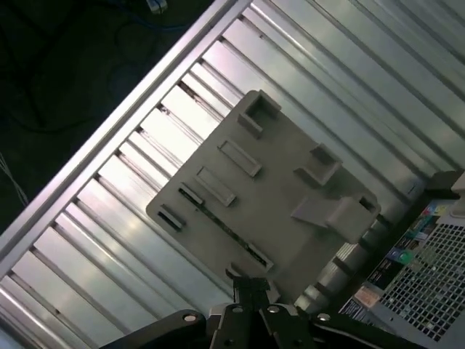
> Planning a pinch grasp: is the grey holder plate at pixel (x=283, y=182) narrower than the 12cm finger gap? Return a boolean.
False
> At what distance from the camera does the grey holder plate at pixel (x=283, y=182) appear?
35.9cm
